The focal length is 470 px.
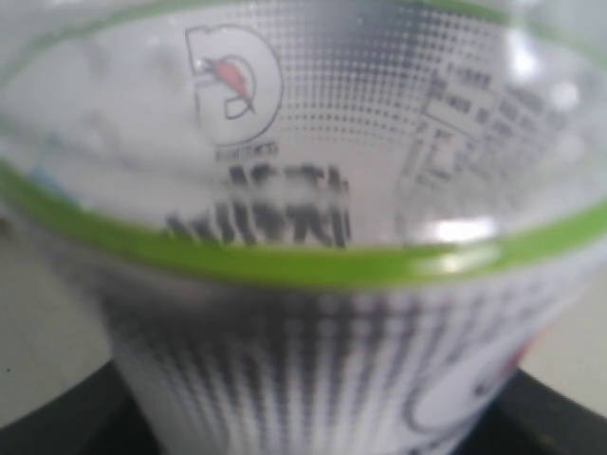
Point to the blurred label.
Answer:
(303,237)

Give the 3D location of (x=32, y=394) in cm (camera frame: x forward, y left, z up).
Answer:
(17.3, 9.9, -6.8)

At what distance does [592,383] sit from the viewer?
0.264 m

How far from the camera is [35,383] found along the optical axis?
0.576 feet

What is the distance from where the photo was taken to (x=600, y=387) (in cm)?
26.3

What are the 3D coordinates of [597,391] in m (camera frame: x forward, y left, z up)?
(0.261, -0.164, -0.100)

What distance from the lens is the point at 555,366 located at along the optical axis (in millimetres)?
264

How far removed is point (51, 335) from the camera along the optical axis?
19.0 centimetres

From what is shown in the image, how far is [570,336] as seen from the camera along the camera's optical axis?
0.286 meters

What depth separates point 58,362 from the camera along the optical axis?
0.183m

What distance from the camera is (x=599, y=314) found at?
12.26 inches
